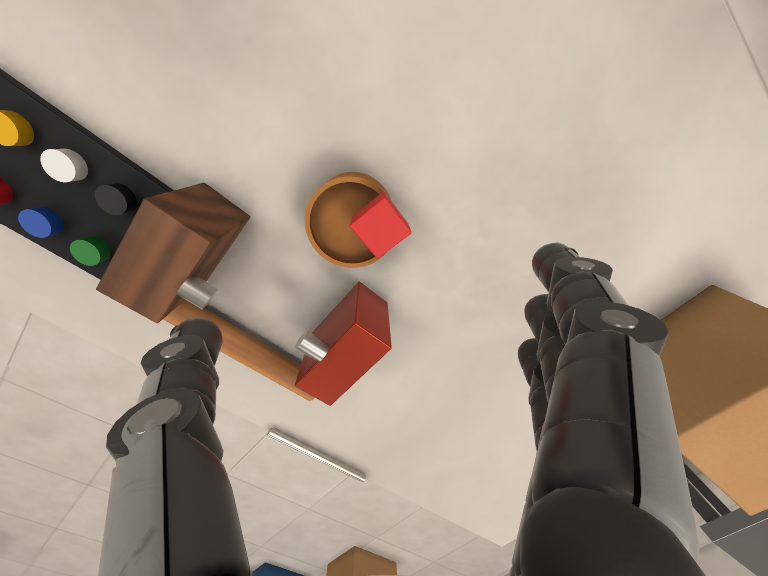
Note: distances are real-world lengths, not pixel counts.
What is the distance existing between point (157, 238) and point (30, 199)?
0.241 metres

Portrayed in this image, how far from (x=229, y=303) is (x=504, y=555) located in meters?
3.097

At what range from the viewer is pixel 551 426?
5.3 centimetres

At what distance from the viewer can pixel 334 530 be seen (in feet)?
7.184

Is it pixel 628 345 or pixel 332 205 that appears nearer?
pixel 628 345

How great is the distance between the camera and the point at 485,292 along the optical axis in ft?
1.617

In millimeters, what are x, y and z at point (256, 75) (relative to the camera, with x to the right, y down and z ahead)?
(-148, -246, 356)

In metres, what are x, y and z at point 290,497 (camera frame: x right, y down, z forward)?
(-0.608, 1.363, 2.001)

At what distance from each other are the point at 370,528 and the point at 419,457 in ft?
6.709

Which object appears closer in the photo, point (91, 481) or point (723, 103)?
point (723, 103)

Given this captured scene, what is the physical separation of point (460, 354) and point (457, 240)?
21.2 centimetres

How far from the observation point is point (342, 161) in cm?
40.0

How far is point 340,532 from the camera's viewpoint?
7.230 ft

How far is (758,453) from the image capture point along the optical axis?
44.3 cm

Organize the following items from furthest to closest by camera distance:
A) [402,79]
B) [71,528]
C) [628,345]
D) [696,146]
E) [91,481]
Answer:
[71,528]
[91,481]
[696,146]
[402,79]
[628,345]

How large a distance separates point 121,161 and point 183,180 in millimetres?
66

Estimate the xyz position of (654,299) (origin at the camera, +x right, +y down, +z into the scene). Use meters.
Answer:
(0.448, 0.019, 0.510)

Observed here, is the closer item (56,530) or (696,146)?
(696,146)

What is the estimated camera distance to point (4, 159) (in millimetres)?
371

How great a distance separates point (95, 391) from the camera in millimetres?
1554

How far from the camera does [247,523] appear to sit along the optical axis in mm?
2114

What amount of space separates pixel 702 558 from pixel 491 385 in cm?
357.7

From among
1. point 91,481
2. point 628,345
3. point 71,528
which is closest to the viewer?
point 628,345
